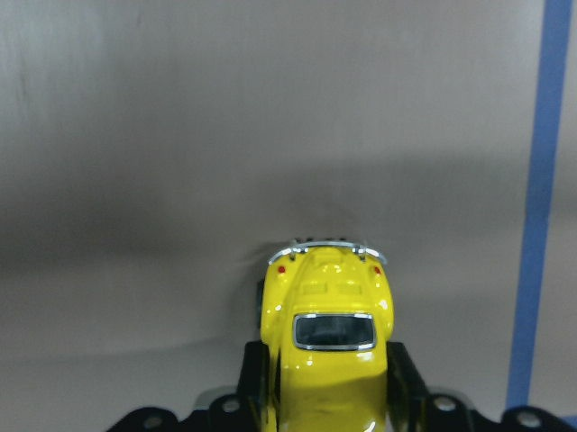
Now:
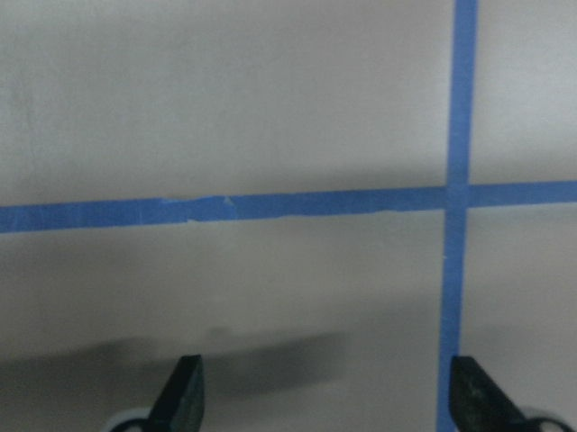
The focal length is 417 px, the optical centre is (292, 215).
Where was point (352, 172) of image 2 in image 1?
out of view
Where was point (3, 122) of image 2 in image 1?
out of view
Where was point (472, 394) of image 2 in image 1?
on the gripper
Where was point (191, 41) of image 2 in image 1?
out of view
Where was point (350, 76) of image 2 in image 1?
out of view
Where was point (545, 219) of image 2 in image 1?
out of view
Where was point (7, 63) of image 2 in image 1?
out of view
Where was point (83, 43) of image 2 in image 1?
out of view
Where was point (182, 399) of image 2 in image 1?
on the gripper
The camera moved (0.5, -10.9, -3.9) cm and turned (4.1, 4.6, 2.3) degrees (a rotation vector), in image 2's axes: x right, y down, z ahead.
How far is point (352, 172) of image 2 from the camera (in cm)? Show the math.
In image 1: out of view, so can't triangulate
Depth by eye ≈ 18.2 cm
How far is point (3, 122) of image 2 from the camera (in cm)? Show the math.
In image 1: out of view, so can't triangulate
Depth by eye ≈ 16.0 cm
